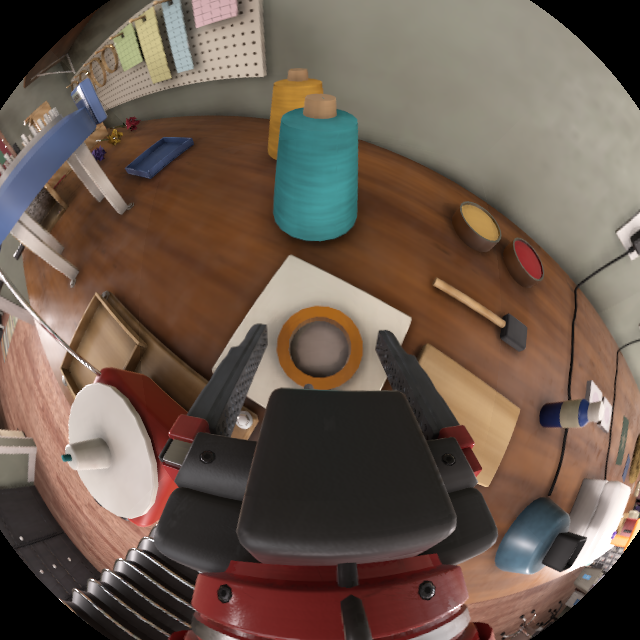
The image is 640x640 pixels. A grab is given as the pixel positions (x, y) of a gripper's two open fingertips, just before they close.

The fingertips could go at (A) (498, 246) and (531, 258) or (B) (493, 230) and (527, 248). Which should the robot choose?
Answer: A

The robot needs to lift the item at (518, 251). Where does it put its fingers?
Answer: [[504, 241], [534, 289]]

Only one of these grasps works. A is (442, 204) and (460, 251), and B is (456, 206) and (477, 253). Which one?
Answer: B

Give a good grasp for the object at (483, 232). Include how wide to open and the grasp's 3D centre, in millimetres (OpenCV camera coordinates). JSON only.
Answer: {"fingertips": [[451, 209], [494, 251]], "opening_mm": 90, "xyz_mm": [226, -132, 269]}

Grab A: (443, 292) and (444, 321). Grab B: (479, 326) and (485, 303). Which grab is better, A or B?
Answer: B

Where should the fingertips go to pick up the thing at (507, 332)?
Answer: [[479, 324], [483, 303]]

